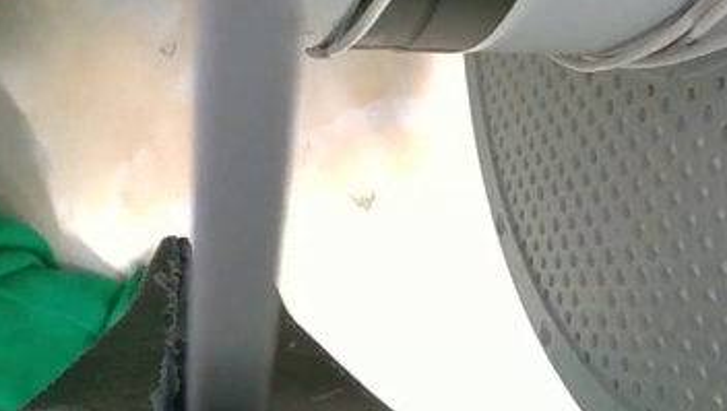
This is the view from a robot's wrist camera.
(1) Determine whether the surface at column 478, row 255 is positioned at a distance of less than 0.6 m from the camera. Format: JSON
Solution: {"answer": true}
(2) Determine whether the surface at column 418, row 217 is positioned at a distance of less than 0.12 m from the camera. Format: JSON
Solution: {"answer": false}
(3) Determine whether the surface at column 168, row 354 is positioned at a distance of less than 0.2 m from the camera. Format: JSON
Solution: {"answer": true}
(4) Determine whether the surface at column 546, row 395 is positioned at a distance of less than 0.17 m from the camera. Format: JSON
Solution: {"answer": false}
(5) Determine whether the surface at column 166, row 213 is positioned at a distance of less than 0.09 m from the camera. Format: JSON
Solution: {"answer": false}
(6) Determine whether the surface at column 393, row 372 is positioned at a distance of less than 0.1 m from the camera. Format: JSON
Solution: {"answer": false}
